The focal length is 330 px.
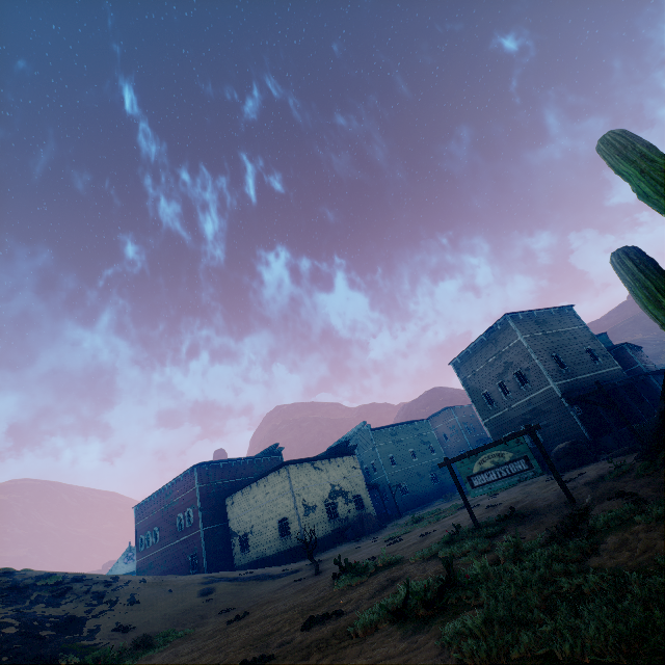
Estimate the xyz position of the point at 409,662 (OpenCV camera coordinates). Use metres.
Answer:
(0.89, 3.81, 3.84)

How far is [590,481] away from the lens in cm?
1154

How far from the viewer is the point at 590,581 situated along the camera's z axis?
3.93 metres

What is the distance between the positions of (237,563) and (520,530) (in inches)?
1232

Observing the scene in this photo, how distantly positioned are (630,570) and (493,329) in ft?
84.9

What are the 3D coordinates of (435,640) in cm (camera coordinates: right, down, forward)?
(125, 373, 403)

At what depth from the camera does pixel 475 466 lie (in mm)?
10773

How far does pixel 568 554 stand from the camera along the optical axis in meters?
4.93

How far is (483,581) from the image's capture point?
203 inches

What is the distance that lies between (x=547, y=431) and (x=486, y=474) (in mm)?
17772

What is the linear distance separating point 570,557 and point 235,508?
111 ft

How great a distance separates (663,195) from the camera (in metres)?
3.17

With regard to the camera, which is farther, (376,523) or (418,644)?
(376,523)

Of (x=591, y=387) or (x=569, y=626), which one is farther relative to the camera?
(x=591, y=387)

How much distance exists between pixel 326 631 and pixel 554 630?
168 inches

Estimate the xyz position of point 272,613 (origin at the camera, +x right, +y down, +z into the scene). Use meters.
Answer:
(-1.69, 7.94, 9.40)

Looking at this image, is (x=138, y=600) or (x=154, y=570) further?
(x=154, y=570)

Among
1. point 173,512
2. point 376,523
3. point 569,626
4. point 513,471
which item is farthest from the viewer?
point 173,512

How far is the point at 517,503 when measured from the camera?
13.1 meters

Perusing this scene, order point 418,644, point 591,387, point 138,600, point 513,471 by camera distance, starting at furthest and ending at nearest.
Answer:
point 591,387 → point 138,600 → point 513,471 → point 418,644

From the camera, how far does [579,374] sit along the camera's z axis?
24750mm

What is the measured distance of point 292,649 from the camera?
5.78m

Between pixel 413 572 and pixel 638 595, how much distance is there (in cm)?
618
